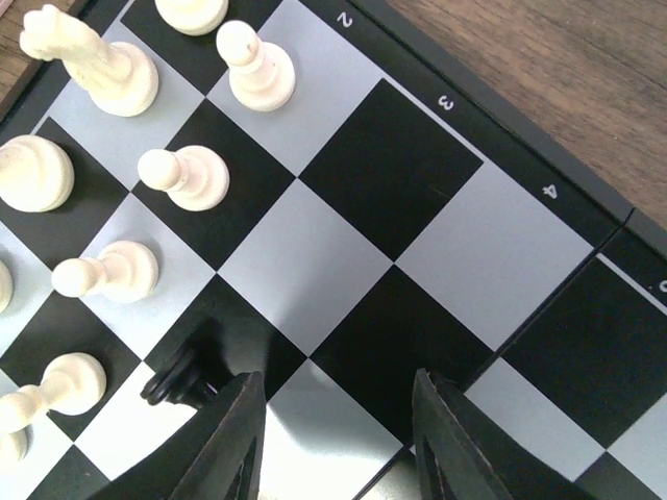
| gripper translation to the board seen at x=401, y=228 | 1.5 cm to the right, 3.5 cm up, 1.9 cm forward |
